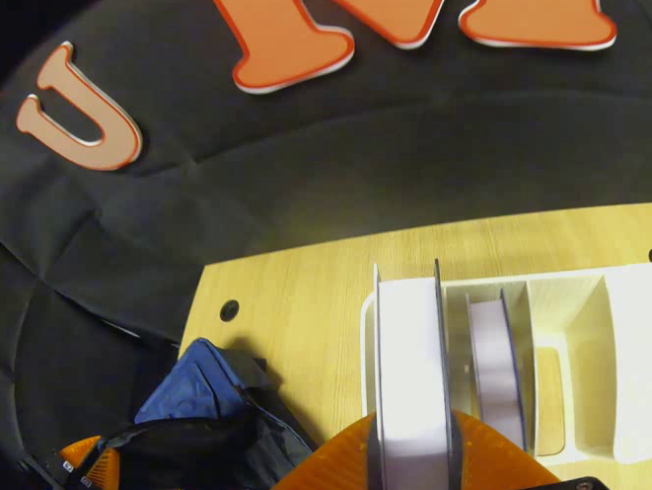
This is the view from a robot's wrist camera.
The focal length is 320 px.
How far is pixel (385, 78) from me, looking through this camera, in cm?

That's 26.7 centimetres.

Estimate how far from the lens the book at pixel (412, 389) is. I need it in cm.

Around 11.2 centimetres.

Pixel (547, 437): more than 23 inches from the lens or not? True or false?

false

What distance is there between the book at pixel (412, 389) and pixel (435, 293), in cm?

4.9 centimetres

